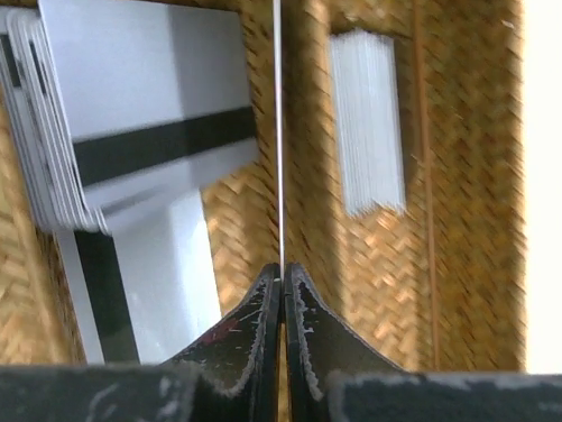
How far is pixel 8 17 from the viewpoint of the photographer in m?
0.114

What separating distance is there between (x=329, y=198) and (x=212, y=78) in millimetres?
59

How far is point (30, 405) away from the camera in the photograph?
3.2 cm

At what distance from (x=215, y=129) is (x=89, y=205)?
0.059 metres

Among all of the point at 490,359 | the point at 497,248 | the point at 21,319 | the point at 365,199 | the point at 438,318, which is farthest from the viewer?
the point at 438,318

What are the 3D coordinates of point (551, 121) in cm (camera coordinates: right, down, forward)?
(15.5, -5.1, 27.1)

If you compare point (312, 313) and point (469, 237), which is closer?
point (312, 313)

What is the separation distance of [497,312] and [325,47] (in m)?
0.144

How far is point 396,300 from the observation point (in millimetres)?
246

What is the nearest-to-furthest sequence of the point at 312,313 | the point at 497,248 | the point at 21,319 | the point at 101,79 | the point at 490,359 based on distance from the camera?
the point at 312,313 < the point at 101,79 < the point at 21,319 < the point at 497,248 < the point at 490,359

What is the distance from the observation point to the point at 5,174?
11.1 centimetres

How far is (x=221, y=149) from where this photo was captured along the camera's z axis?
0.174m

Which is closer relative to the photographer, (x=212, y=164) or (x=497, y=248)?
(x=212, y=164)

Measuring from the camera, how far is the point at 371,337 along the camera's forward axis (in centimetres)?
24.5

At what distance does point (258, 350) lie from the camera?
3.22 inches

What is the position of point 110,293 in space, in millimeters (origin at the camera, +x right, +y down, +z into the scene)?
(-64, 31, 186)

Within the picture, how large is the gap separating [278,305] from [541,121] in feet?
0.754

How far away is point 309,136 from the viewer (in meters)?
0.153

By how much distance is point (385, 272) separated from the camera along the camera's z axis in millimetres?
240

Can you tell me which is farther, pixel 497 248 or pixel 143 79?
pixel 497 248

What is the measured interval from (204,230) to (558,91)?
0.215m

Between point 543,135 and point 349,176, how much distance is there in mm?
182

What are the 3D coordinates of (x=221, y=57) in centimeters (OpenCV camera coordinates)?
(-2.1, -5.4, 17.2)
